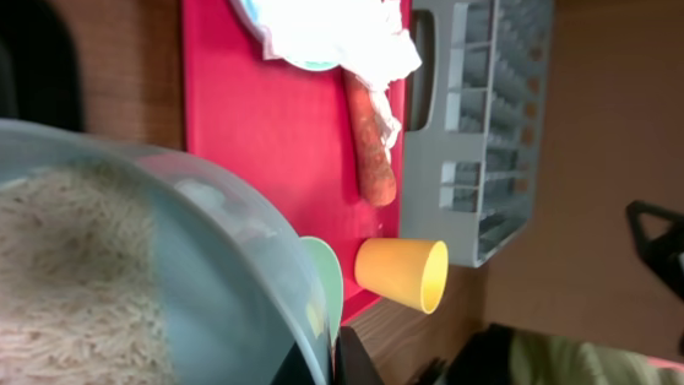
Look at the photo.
Is point (483, 47) nearer the camera than point (520, 6) is? (yes/no) yes
How far does point (342, 120) sit from point (373, 221) (inches)? 5.1
Camera-to-point (57, 275) range (inches)? 4.1
which of point (373, 221) and point (374, 7) does the camera see from farther away point (373, 221)
what depth is point (342, 120) at
In inches, please. 15.1
Estimate how far from the lens point (446, 320) is. In inches, please. 29.6
how far between point (374, 7) and point (520, 6)
In inches, please. 13.7
From point (57, 275), how far is point (483, 47) (inches)? 18.6
